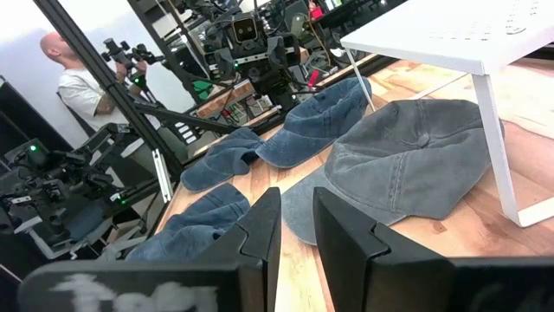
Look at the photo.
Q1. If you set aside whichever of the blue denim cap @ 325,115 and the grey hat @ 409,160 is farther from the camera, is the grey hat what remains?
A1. Yes

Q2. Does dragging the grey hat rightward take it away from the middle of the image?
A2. Yes

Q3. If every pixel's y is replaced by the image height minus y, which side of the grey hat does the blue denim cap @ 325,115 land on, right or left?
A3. Left

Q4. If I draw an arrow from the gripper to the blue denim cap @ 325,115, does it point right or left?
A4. Right

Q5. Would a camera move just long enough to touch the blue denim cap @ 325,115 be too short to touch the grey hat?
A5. No

